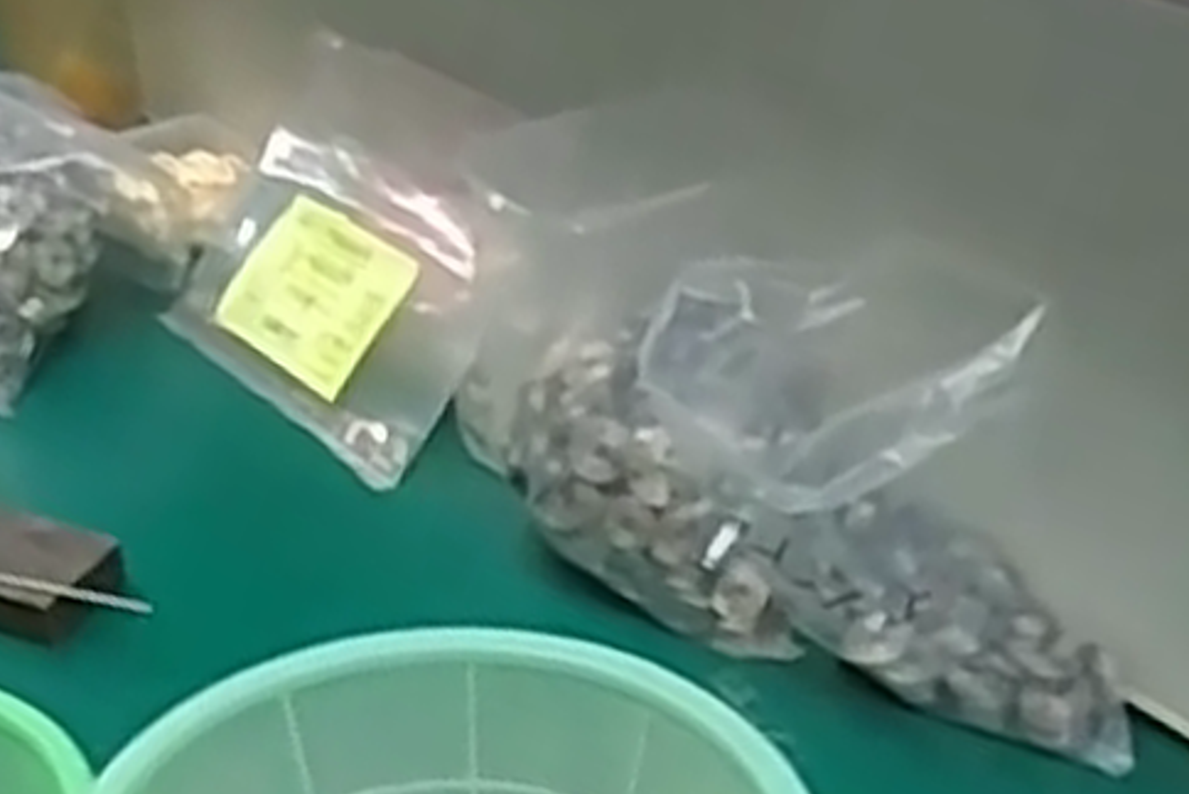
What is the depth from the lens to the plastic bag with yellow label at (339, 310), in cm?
80.8
